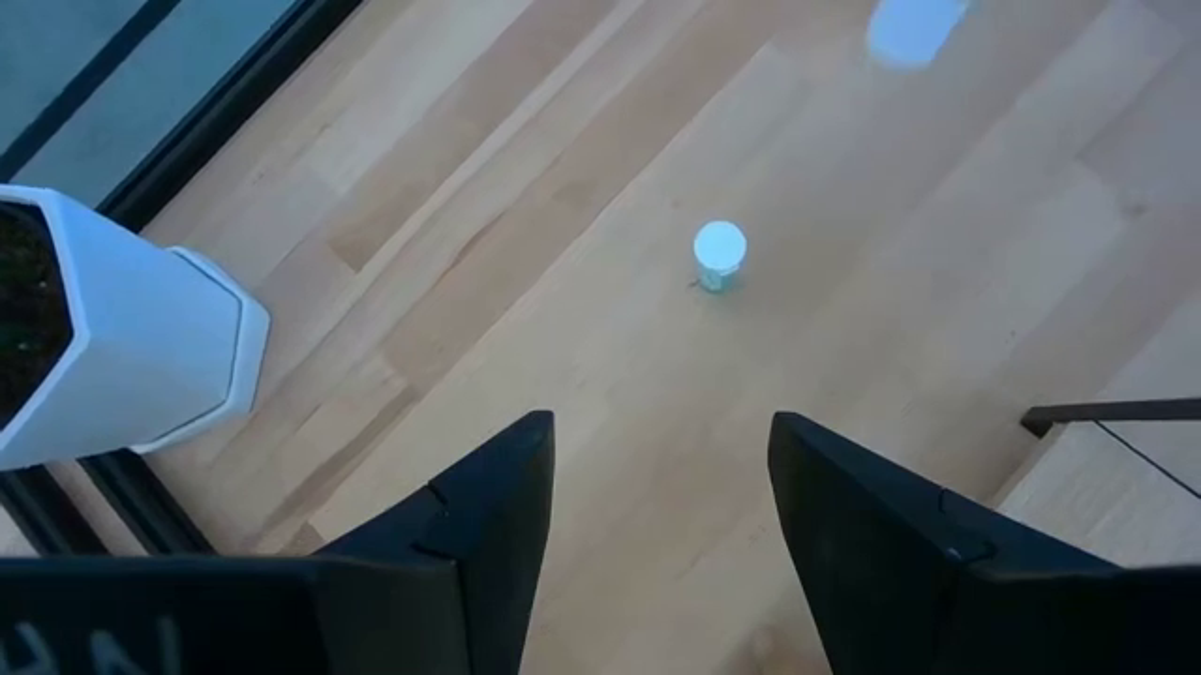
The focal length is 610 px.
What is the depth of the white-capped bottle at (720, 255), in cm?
31.7
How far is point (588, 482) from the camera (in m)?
0.367
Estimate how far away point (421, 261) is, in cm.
40.1
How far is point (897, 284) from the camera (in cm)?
35.9
